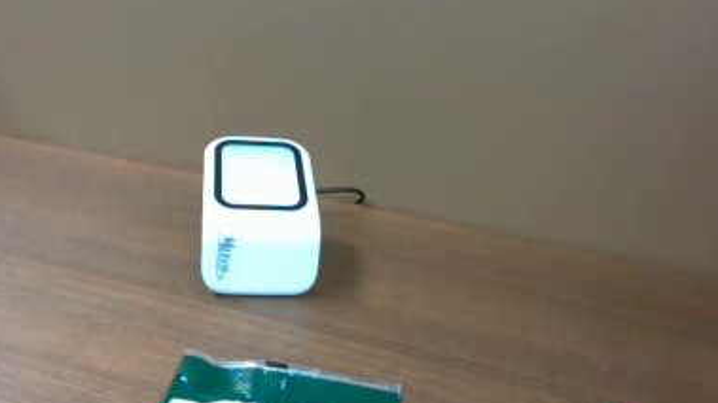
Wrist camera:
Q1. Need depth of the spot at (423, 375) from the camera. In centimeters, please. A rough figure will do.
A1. Maybe 41 centimeters.

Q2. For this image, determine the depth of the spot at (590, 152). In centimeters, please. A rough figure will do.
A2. I'd say 59 centimeters.

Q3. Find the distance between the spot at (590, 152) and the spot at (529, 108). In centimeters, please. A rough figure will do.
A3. My estimate is 7 centimeters.

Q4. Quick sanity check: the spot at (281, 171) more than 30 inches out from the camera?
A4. No

